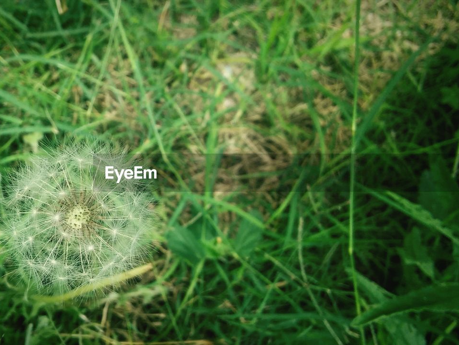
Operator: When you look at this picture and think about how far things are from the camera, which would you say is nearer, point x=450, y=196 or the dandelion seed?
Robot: the dandelion seed
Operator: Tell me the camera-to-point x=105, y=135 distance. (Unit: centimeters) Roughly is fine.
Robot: 18 cm
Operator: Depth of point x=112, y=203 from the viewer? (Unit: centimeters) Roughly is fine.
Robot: 14 cm
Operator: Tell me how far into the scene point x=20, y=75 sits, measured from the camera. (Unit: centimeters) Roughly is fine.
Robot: 18 cm
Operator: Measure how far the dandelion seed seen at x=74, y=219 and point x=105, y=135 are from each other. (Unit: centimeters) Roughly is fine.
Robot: 5 cm
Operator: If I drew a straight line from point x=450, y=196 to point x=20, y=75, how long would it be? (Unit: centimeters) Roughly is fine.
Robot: 16 cm
